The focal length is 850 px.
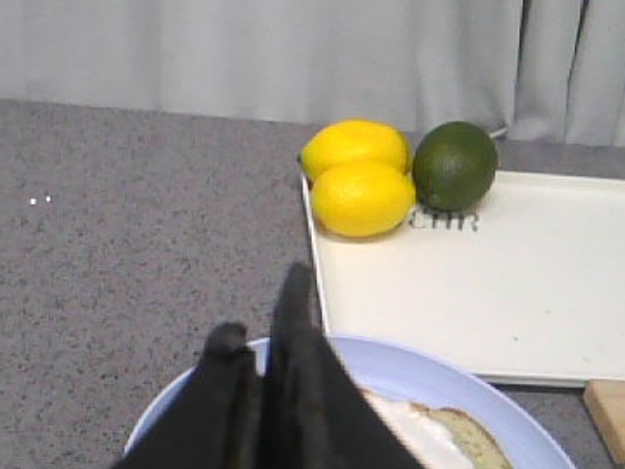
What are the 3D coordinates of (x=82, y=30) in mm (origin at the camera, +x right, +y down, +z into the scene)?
(-206, -182, 744)

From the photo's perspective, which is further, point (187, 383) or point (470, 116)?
point (470, 116)

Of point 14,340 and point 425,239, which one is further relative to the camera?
point 425,239

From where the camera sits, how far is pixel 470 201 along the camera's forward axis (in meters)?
0.68

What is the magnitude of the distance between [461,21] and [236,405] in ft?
2.40

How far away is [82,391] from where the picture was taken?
476 mm

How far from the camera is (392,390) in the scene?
48.5 centimetres

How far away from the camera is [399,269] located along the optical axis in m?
0.62

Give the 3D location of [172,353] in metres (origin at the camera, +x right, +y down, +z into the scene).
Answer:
(-0.085, 0.072, 0.512)

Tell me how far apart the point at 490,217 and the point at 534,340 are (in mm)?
155

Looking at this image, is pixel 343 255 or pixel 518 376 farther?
pixel 343 255

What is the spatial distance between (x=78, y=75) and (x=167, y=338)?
1.132 ft

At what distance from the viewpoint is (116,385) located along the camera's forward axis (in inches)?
19.05

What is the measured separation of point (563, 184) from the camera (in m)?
0.76

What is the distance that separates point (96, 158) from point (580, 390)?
1.363 ft

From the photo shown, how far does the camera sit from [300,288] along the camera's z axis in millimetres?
129

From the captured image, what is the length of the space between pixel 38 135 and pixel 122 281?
225 millimetres

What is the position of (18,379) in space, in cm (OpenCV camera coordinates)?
(-16.6, 8.2, 47.7)

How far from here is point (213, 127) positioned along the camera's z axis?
0.78 metres

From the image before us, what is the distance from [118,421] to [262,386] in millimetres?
372

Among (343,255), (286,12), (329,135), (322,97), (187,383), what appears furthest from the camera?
(322,97)

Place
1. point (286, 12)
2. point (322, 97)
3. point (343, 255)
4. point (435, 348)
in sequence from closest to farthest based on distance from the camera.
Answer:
point (435, 348), point (343, 255), point (286, 12), point (322, 97)

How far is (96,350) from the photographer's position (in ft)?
1.66
